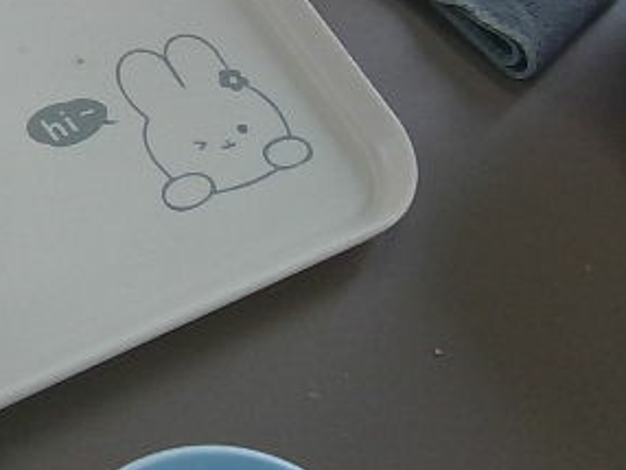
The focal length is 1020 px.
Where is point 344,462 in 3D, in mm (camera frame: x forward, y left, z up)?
(299, -8, -65)

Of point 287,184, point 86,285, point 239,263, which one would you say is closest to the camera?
point 86,285

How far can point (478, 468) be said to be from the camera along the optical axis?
1.032 ft

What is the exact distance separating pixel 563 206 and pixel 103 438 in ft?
0.63

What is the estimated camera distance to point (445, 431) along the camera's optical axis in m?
0.32

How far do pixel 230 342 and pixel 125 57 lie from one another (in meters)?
0.11

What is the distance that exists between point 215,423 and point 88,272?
2.24 inches

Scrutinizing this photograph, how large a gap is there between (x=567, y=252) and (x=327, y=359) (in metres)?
0.11

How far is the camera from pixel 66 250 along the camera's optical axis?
297 millimetres

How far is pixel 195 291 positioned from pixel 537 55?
175 mm

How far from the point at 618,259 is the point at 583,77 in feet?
0.28

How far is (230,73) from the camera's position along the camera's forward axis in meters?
0.35

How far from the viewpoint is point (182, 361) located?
295 mm

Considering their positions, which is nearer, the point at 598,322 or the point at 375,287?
the point at 375,287

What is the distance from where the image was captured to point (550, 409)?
335 millimetres

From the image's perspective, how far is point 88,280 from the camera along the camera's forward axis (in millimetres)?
294

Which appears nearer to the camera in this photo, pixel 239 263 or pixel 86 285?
pixel 86 285

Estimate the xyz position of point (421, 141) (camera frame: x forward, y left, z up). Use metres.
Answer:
(0.374, -0.039, 0.034)

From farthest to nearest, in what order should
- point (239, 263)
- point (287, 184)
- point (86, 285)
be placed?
point (287, 184)
point (239, 263)
point (86, 285)

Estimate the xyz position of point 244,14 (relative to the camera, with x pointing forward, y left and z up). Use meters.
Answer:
(0.372, 0.025, 0.082)

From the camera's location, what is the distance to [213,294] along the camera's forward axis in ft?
1.01

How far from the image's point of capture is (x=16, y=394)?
0.868ft

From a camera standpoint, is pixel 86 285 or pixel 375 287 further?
pixel 375 287
